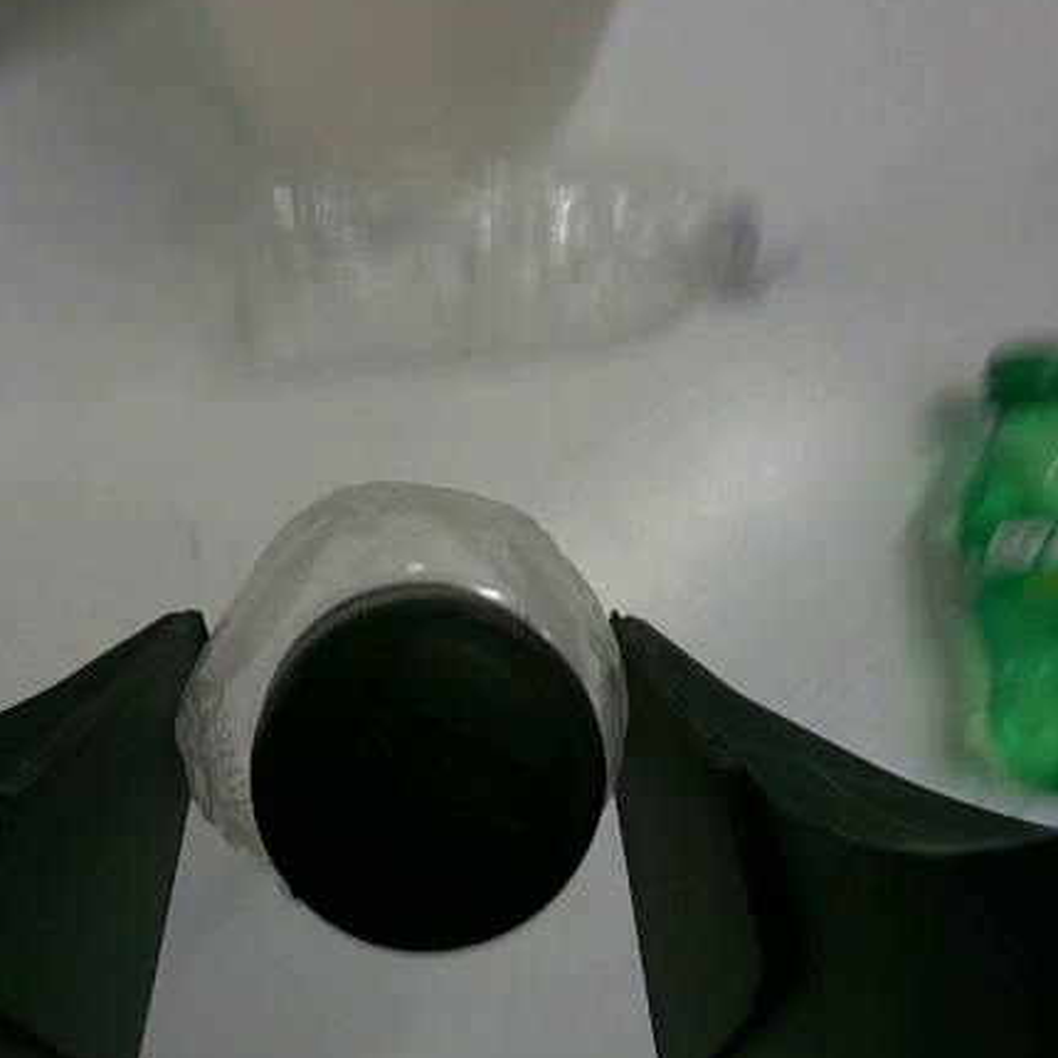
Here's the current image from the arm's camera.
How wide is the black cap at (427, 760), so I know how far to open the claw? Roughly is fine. I'd say 0.04m.
